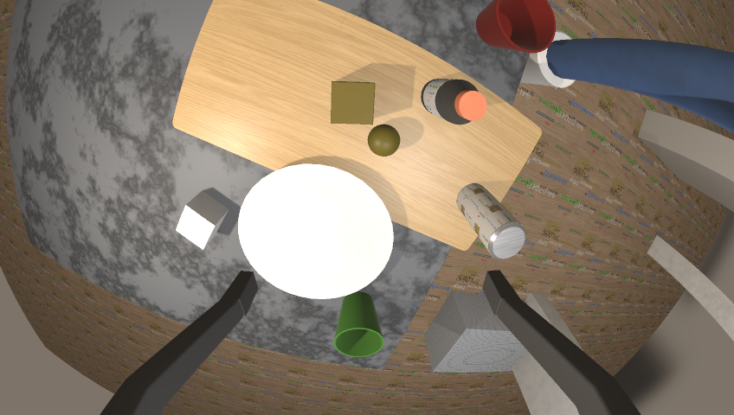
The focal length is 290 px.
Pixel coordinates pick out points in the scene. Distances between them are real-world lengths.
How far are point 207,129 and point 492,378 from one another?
261.7cm

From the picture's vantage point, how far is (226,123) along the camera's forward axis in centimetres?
36.6

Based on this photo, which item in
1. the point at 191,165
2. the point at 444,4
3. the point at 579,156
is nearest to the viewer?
the point at 444,4

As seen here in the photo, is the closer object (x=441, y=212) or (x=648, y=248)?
(x=441, y=212)

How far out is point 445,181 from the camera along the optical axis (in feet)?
1.373

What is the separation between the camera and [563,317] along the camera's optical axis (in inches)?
66.83

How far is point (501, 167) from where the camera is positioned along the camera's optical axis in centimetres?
41.0

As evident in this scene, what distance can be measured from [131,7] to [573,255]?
2.116m

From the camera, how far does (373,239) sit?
0.443 meters

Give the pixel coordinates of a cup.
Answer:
(518, 24)

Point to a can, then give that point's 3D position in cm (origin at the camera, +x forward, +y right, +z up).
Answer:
(491, 221), at (32.2, 15.0, -1.7)

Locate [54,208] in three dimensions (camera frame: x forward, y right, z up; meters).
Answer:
(0.404, -0.784, -0.003)

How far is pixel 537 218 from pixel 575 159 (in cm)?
36.7

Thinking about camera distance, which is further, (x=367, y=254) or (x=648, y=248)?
(x=648, y=248)

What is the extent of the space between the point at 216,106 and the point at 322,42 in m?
0.175

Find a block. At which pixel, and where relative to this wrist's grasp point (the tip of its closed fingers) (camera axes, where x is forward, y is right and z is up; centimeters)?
(352, 102), offset (20.1, -1.8, 15.4)

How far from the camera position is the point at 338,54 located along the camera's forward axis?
13.20 inches

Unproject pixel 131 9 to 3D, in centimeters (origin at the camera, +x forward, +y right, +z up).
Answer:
(26.5, -37.9, 31.9)

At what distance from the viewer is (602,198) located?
4.155ft

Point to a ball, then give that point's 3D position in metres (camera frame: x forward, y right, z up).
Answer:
[383, 140], at (0.346, 0.021, 0.083)

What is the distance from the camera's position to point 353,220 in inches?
17.19

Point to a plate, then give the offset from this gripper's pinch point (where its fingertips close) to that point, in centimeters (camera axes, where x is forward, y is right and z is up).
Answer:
(315, 231), offset (32.7, -8.2, -0.6)

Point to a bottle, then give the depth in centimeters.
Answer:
(453,100), 26.6 centimeters
